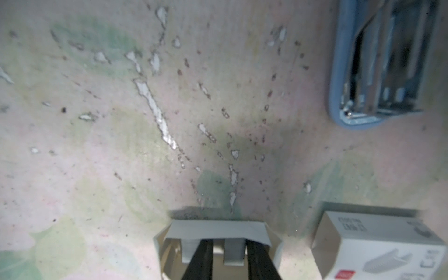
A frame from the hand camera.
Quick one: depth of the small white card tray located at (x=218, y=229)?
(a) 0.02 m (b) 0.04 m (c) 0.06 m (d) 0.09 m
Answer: d
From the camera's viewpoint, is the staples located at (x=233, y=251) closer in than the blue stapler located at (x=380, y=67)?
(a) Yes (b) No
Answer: b
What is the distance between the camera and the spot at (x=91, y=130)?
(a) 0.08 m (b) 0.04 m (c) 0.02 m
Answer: a
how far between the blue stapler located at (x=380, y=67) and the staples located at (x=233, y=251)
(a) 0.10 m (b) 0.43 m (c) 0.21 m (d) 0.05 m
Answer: a
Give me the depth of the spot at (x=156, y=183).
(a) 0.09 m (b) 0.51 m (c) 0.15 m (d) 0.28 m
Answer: a
